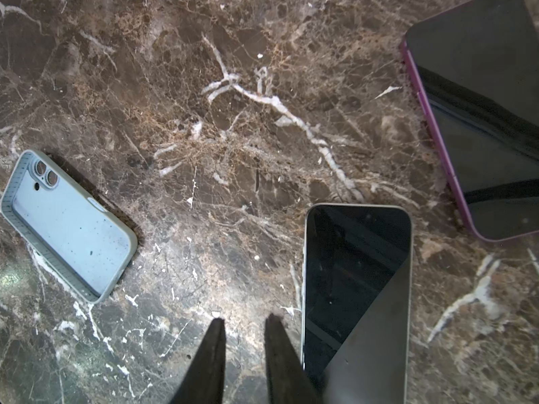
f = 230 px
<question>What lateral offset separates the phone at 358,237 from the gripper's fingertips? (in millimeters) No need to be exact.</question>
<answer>Right: 83 millimeters.</answer>
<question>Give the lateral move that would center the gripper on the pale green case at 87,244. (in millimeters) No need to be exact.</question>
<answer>Left: 149 millimeters.</answer>
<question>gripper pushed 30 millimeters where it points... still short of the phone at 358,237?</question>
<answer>Yes.</answer>
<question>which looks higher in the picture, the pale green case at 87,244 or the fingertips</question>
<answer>The pale green case at 87,244.</answer>
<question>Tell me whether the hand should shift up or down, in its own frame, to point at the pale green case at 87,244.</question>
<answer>Down.</answer>
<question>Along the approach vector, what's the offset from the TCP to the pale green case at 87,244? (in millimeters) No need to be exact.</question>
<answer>115 millimeters.</answer>
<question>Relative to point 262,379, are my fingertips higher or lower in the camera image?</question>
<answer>Higher.</answer>
